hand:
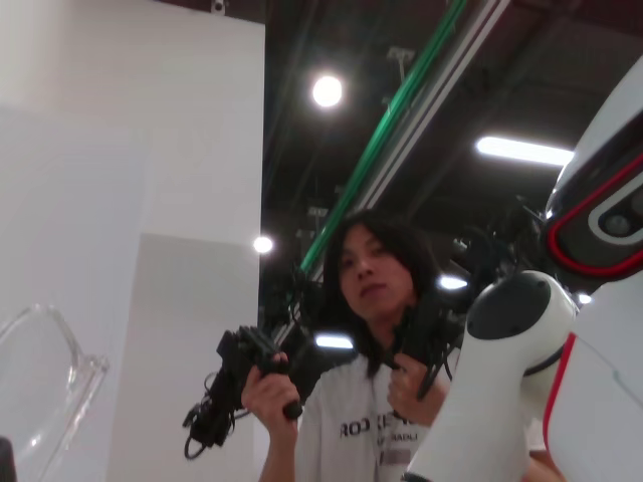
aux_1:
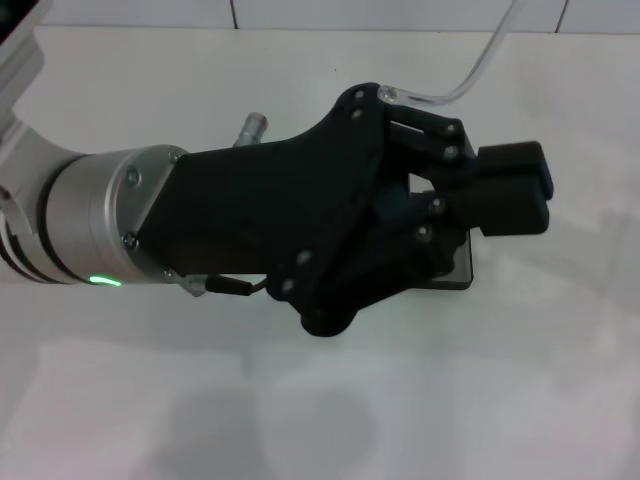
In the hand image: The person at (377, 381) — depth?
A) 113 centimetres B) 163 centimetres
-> A) 113 centimetres
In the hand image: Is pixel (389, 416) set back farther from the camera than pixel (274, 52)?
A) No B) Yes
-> A) No
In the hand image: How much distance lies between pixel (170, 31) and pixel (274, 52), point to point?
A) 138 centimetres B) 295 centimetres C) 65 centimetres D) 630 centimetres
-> A) 138 centimetres
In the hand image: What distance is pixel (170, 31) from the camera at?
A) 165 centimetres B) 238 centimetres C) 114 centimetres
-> B) 238 centimetres
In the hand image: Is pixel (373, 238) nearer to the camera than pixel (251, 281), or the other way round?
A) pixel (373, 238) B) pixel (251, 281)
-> A) pixel (373, 238)
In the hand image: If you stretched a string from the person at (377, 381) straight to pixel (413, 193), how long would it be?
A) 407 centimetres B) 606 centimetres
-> A) 407 centimetres
